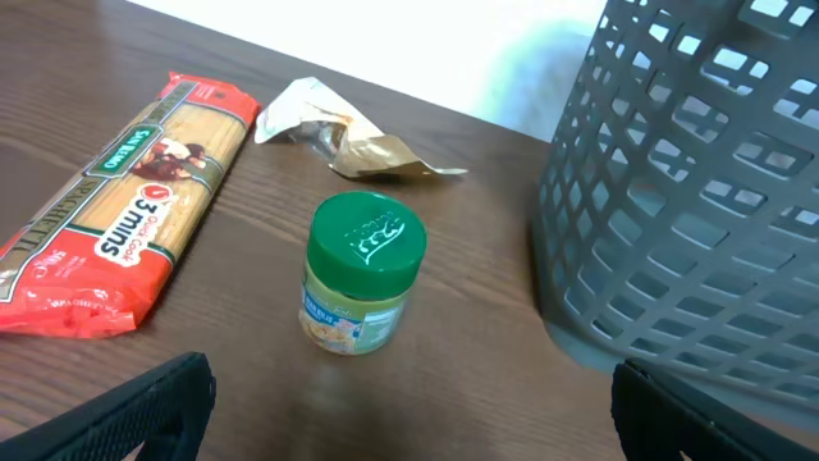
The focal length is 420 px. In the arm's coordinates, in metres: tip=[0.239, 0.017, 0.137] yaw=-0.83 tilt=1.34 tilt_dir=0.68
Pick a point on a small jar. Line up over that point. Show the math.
Small jar: pixel (365, 277)
Where the gripper would land: below the image
Gap right in the image ~ -0.005 m
Gap up in the image ~ 0.097 m
Image right, in the arm's axes = (cos(yaw), sin(yaw)) = (cos(-0.83), sin(-0.83)) = (0.675, -0.738)
Image up, in the arm's axes = (-sin(yaw), cos(yaw)) = (0.738, 0.675)
Move = gap right * image right + gap up * image up = -0.005 * (0.675, -0.738) + 0.097 * (0.738, 0.675) = (0.068, 0.069) m
Goal = tip + move = (0.239, 0.017) + (0.068, 0.069) = (0.307, 0.086) m
Length of the move = sqrt(0.068**2 + 0.069**2) = 0.097 m
Lined up to begin with (within 0.02 m)? 0.097 >= 0.02, so no
